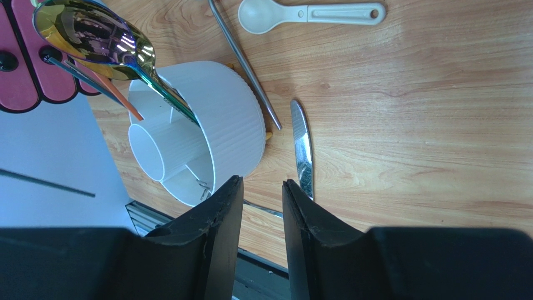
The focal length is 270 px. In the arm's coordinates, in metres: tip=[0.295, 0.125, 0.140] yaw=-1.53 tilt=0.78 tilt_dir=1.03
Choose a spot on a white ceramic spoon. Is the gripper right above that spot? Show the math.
White ceramic spoon: pixel (300, 13)
Spot straight below the gripper: (356, 115)
Offset right in the picture ≈ -0.055 m
Offset up in the picture ≈ 0.081 m
Picture right, in the arm's axes = (cos(yaw), sin(yaw)) = (cos(-1.53), sin(-1.53)) = (0.041, -0.999)
Picture up, in the arm's axes = (-sin(yaw), cos(yaw)) = (0.999, 0.041)
Move = offset right × picture right + offset up × picture up = -0.055 × (0.041, -0.999) + 0.081 × (0.999, 0.041) = (0.079, 0.058) m
Goal = tip + move = (0.295, 0.125) + (0.079, 0.058) = (0.374, 0.183) m
Length of the move = √(0.079² + 0.058²) = 0.098 m
Lined up (within 0.02 m)? 0.098 ≥ 0.02, so no
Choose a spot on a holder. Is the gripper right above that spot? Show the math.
Holder: pixel (231, 124)
Spot straight below the gripper: (356, 115)
Offset right in the picture ≈ -0.085 m
Offset up in the picture ≈ -0.008 m
Picture right, in the arm's axes = (cos(yaw), sin(yaw)) = (cos(-1.53), sin(-1.53)) = (0.041, -0.999)
Picture up, in the arm's axes = (-sin(yaw), cos(yaw)) = (0.999, 0.041)
Move = offset right × picture right + offset up × picture up = -0.085 × (0.041, -0.999) + (-0.008) × (0.999, 0.041) = (-0.011, 0.085) m
Goal = tip + move = (0.295, 0.125) + (-0.011, 0.085) = (0.284, 0.210) m
Length of the move = √((-0.011)² + 0.085²) = 0.086 m
Lined up (within 0.02 m)? 0.086 ≥ 0.02, so no
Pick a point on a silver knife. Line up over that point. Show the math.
Silver knife: pixel (301, 150)
Spot straight below the gripper: (356, 115)
Offset right in the picture ≈ -0.052 m
Offset up in the picture ≈ -0.051 m
Picture right, in the arm's axes = (cos(yaw), sin(yaw)) = (cos(-1.53), sin(-1.53)) = (0.041, -0.999)
Picture up, in the arm's axes = (-sin(yaw), cos(yaw)) = (0.999, 0.041)
Move = offset right × picture right + offset up × picture up = -0.052 × (0.041, -0.999) + (-0.051) × (0.999, 0.041) = (-0.053, 0.050) m
Goal = tip + move = (0.295, 0.125) + (-0.053, 0.050) = (0.242, 0.175) m
Length of the move = √((-0.053)² + 0.050²) = 0.073 m
Lined up to begin with (within 0.02 m)? 0.073 ≥ 0.02, so no
